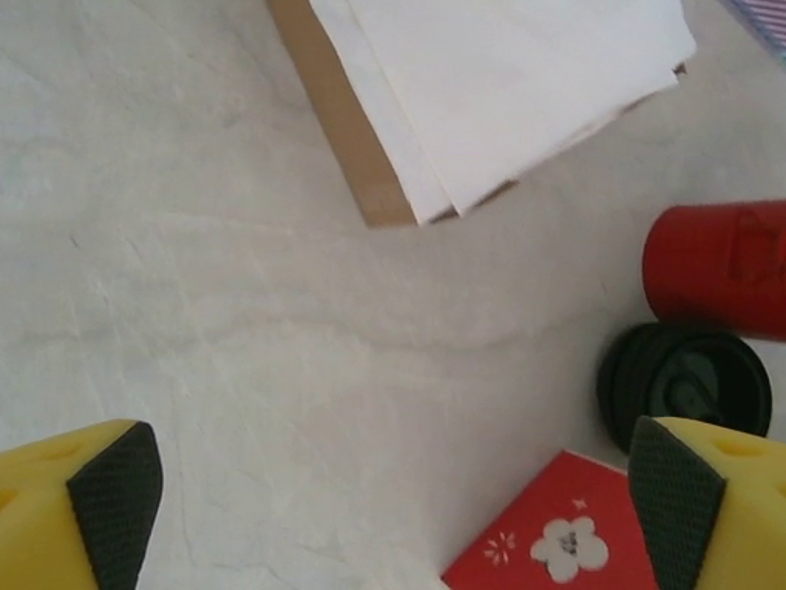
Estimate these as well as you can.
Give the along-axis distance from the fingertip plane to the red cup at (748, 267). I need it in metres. 0.23 m.
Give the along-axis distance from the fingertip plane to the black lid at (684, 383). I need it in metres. 0.22 m.
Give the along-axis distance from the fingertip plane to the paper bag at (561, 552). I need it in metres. 0.13 m.
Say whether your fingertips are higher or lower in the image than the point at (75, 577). Higher.
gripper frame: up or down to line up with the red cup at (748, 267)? Down.
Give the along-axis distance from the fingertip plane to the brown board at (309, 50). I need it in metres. 0.21 m.
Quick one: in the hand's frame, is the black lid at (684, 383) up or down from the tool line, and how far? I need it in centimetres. 18 cm down.
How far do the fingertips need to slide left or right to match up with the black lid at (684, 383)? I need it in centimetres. 18 cm right.
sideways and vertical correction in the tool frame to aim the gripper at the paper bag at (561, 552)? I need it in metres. 0.09 m right, 0.21 m down.
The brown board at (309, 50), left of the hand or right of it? Left.
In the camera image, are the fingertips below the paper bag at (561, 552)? No.
